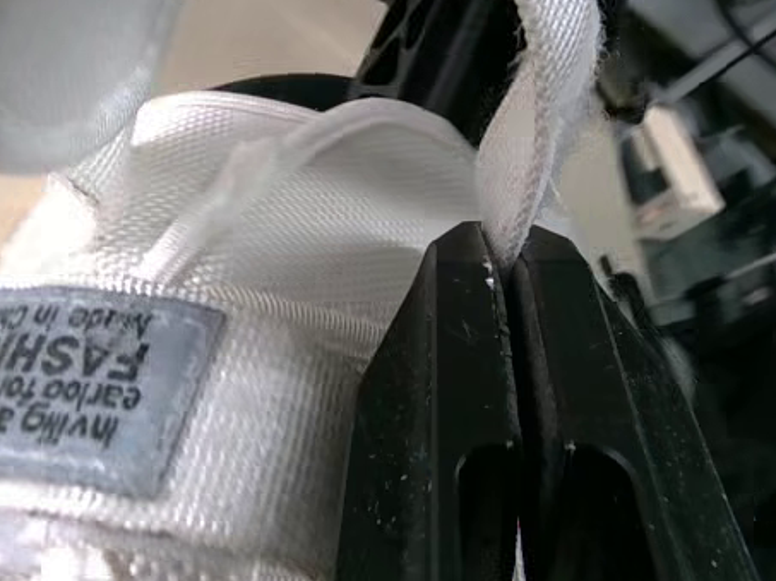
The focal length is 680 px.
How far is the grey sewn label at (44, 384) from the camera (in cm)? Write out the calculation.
Real span ≈ 1.9 cm
Edges: (31, 481), (59, 284)
Span in pixels = √((59 - 31)² + (481 - 284)²) = 199 px
Distance from the camera = focal length · real span / span in pixels = 680 · 1.9 / 199 = 6.5 cm
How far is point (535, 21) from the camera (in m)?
0.068
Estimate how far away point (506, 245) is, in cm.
8.0
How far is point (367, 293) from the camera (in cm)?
9.5
